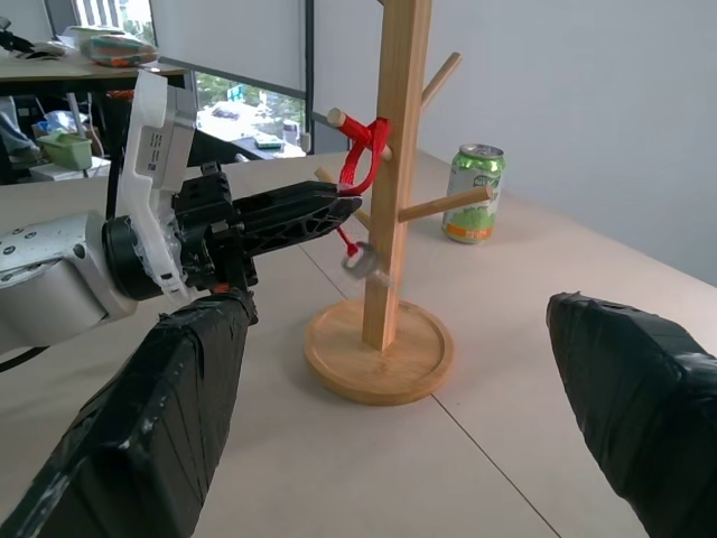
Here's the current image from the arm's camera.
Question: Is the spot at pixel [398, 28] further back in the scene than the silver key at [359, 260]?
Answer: no

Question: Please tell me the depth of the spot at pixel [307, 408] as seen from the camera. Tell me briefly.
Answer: The camera is 31.9 cm from the spot at pixel [307, 408].

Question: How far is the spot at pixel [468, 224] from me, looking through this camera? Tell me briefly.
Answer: 53.9 cm or so.

